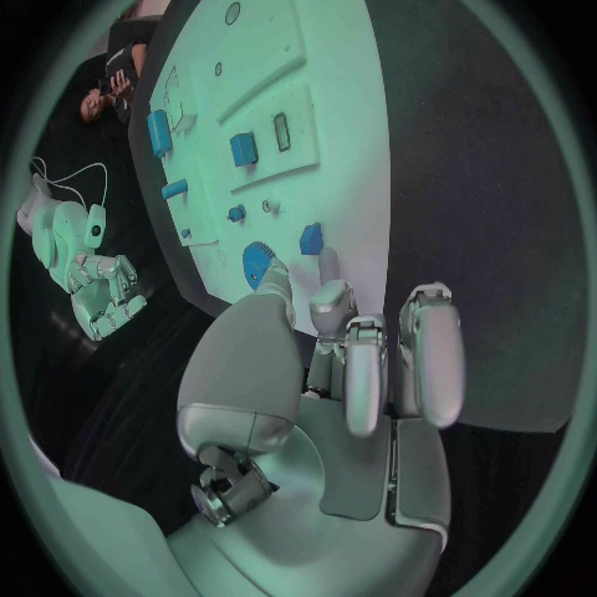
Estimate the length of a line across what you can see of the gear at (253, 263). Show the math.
Real size ≈ 4.2 cm
Edge pixels: (246, 277), (264, 243)
Size in pixels = √((264 − 246)² + (277 − 243)²) = 38 px
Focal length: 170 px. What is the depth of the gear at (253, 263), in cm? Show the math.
Depth = focal length × real size / size in pixels = 170 × 4.2 / 38 = 18.8 cm
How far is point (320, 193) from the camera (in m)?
0.127
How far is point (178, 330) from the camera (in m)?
0.792
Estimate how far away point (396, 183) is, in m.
0.095
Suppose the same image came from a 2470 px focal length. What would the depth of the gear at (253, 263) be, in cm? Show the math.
Depth = focal length × real size / size in pixels = 2470 × 4.2 / 38 = 273.0 cm
